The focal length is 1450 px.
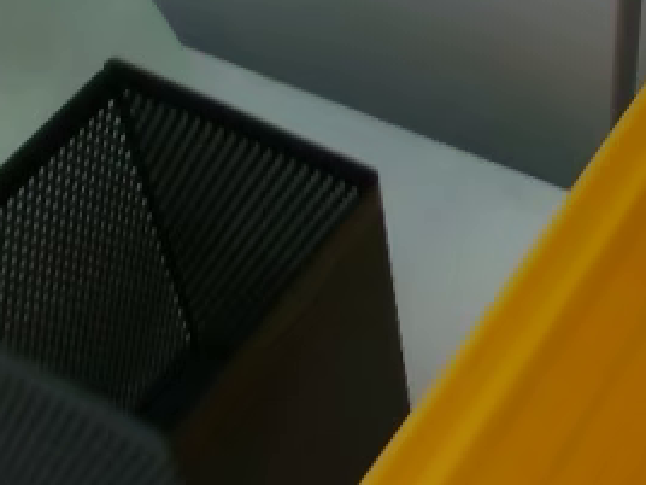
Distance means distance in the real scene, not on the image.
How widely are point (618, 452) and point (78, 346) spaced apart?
131 mm

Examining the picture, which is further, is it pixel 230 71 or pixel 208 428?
pixel 230 71

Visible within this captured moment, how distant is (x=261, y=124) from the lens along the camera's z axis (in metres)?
0.318

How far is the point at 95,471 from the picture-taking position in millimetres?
306

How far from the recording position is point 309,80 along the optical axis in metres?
0.528

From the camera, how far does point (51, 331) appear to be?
348 mm

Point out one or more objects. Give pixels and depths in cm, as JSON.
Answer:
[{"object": "pen holder", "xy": [145, 331], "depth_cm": 38.2}]

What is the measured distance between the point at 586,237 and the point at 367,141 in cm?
19.1

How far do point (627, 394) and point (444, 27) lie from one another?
0.582 feet

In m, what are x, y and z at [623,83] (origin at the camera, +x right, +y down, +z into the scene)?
(0.094, -0.050, 0.452)

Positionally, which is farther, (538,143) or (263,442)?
(538,143)

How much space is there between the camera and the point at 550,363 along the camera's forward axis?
0.898 feet

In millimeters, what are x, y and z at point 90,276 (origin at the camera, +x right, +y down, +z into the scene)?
(-54, 8, 353)

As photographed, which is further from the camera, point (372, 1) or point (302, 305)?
point (372, 1)

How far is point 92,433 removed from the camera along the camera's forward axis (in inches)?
11.46

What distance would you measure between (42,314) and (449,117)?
0.201 m

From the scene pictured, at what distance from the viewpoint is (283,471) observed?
1.047 feet

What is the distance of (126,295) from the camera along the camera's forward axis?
0.368m
